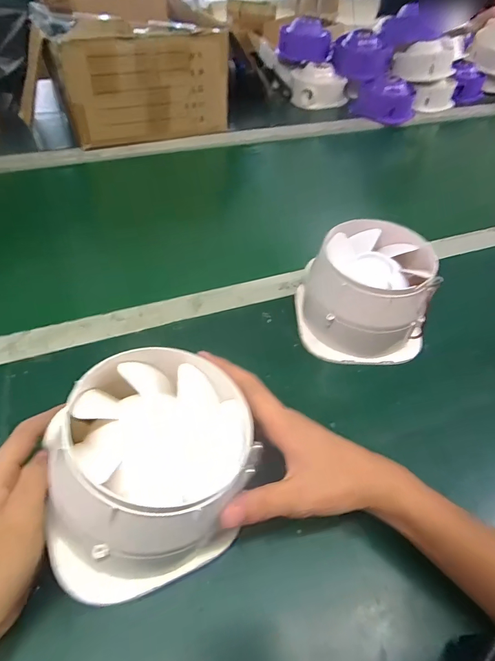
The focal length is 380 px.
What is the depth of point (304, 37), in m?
0.91
